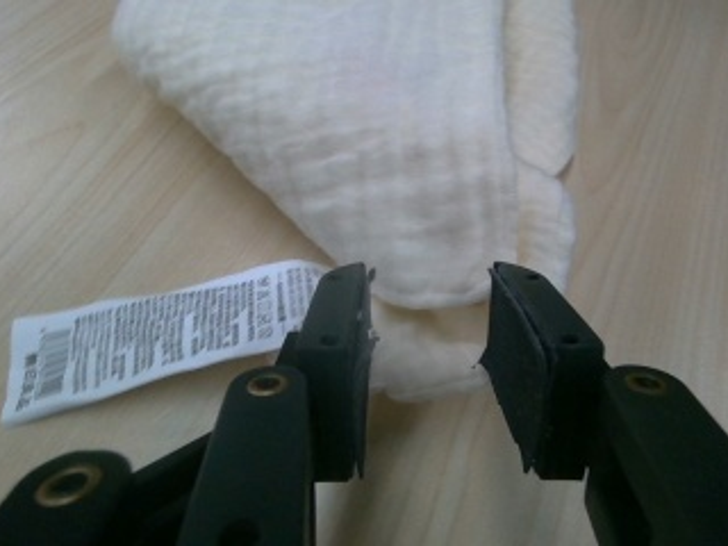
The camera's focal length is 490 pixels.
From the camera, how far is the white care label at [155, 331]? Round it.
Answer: About 0.13 m
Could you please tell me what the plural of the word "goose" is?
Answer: The plural of "goose" is "geese".
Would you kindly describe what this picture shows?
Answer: A black two-jawed gripper is positioned at the edge of a folded cream-coloured cloth with a printed white tag, on a pale wood-grain surface.
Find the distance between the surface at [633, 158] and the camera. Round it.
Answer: About 0.17 m
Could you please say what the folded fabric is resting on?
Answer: A light wood-grain surface
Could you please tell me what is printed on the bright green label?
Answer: The label is actually white rather than green, and it has small dark text and a barcode on it.
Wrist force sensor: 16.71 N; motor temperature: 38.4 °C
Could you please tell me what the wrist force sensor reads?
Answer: The wrist force sensor reads 16.71 N.
